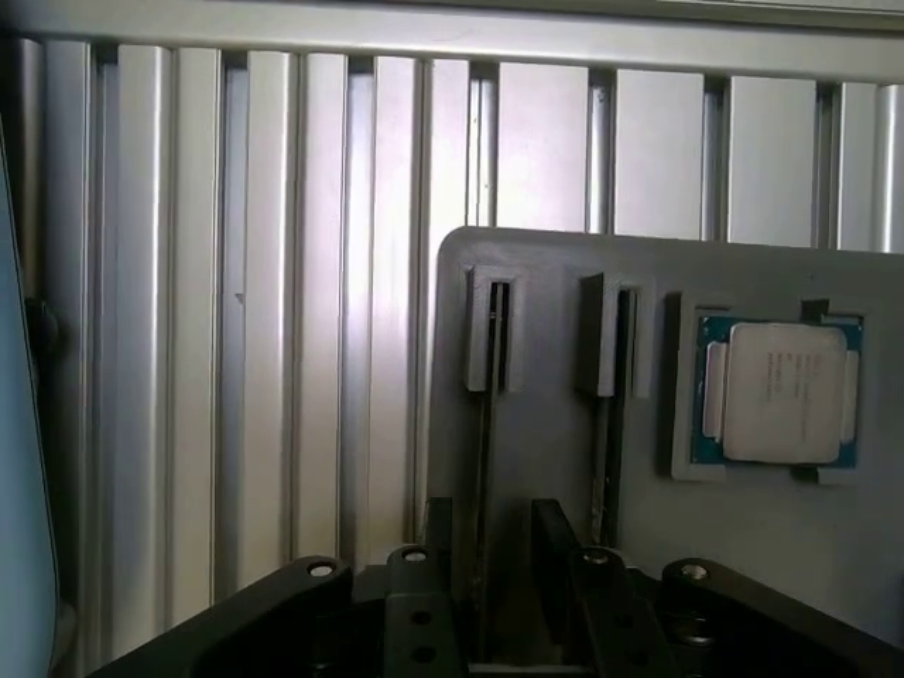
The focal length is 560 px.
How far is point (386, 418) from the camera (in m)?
0.182
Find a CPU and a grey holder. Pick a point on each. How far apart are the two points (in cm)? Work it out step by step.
CPU: at (783, 393), depth ≈ 16.7 cm
Grey holder: at (545, 281), depth ≈ 17.7 cm
Gap across the image ≈ 7.8 cm
Depth gap = 17.7 - 16.7 = 1.0 cm
Distance = √(gap across the image² + depth gap²) = √(7.8² + 1.0²) = 7.9 cm
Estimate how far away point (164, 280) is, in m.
0.178
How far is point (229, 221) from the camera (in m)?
0.180
